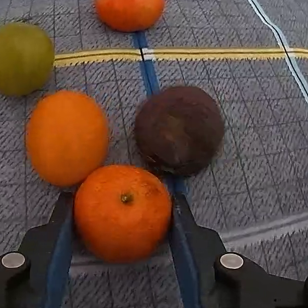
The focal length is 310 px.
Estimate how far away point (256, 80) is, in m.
0.174
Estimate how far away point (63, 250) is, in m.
0.091
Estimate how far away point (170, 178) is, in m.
0.137
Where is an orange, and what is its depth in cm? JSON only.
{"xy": [67, 137], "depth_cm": 11.6}
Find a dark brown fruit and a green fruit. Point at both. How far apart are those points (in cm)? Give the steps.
Dark brown fruit: pixel (180, 129), depth ≈ 12.0 cm
Green fruit: pixel (17, 58), depth ≈ 13.6 cm
Gap across the image ≈ 7.8 cm
Depth gap = 13.6 - 12.0 = 1.6 cm
Distance = √(gap across the image² + depth gap²) = √(7.8² + 1.6²) = 8.0 cm
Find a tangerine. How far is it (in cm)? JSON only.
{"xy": [129, 1], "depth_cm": 16.6}
